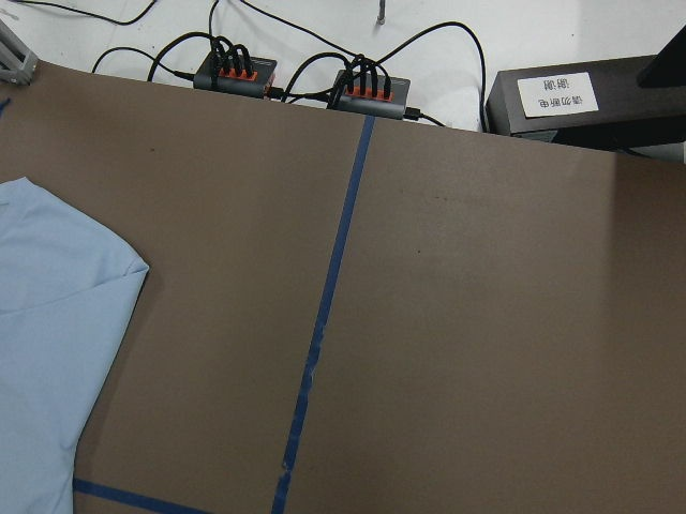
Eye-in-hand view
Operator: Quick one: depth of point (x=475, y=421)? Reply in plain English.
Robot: Relative to the camera, point (x=475, y=421) sits at a depth of 16.7in.
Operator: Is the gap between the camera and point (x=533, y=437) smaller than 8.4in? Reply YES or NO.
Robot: NO
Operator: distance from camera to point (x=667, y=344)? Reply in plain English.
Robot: The camera is separated from point (x=667, y=344) by 17.1in.
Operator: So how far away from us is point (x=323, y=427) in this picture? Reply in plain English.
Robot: From where the picture was taken, point (x=323, y=427) is about 16.9in away.
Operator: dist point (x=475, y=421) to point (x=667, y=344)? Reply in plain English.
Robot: The real-world distance between point (x=475, y=421) and point (x=667, y=344) is approximately 7.2in.
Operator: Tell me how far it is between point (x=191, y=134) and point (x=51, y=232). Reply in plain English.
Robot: A string stretched from point (x=191, y=134) to point (x=51, y=232) would measure 6.7in.
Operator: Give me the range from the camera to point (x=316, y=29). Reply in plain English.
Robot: The picture puts point (x=316, y=29) at a depth of 26.4in.
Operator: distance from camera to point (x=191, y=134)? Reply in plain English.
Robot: From the lens, point (x=191, y=134) is about 20.5in away.
